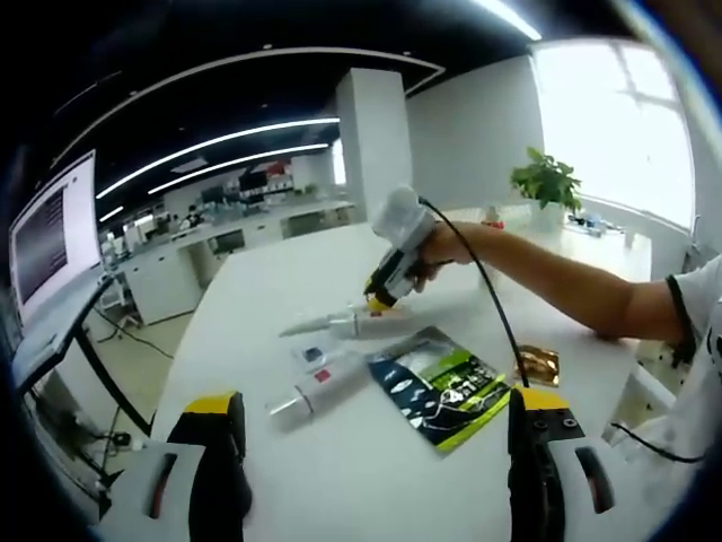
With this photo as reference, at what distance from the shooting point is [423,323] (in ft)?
1.15

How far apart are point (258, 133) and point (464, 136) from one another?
3817mm

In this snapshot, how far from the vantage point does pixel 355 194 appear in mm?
2973

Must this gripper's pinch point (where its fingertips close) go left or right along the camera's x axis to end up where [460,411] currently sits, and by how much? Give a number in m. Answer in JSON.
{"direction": "right", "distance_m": 0.090}

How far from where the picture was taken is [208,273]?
260.6 centimetres

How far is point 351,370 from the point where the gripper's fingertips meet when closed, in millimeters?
135

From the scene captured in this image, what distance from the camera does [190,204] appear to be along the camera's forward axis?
3851 millimetres

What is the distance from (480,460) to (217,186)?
5682 millimetres

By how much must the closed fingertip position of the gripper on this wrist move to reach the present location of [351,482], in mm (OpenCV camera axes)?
(-14, 114, 24)

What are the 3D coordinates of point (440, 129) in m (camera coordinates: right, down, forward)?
(1.007, -2.278, 2.870)

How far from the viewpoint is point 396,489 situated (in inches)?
5.48

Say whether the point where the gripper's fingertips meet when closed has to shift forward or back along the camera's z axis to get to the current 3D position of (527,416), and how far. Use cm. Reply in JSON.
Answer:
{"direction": "back", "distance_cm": 5.7}

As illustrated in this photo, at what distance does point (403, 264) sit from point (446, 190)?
11.101ft

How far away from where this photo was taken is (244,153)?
4.07 m

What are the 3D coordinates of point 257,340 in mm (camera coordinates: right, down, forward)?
(-184, 90, 349)

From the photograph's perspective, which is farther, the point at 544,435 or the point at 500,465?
the point at 500,465

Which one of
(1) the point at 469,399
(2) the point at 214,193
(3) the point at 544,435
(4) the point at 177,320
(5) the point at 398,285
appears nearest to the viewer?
(3) the point at 544,435

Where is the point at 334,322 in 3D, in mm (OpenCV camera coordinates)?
(-55, 56, 350)

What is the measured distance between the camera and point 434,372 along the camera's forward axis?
25.5 centimetres

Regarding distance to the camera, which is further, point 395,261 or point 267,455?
point 395,261

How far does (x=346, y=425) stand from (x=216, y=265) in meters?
3.44

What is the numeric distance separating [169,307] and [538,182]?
3310 mm

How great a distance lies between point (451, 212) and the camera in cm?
125.1

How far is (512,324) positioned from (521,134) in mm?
2678

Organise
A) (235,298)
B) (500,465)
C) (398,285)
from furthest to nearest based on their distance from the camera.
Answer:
1. (235,298)
2. (398,285)
3. (500,465)

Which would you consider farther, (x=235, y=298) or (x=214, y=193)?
(x=214, y=193)

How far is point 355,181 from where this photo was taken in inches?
112.76
